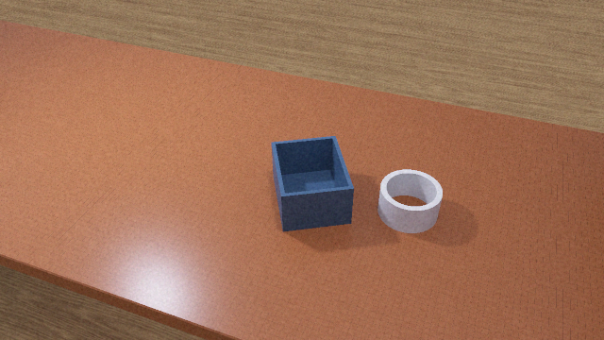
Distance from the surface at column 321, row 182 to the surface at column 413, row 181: 0.152 m
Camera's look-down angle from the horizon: 40 degrees
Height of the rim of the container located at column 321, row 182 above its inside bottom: 0.067 m
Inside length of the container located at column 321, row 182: 0.120 m
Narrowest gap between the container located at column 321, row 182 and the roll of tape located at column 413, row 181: 0.047 m
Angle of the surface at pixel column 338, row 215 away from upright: 0 degrees
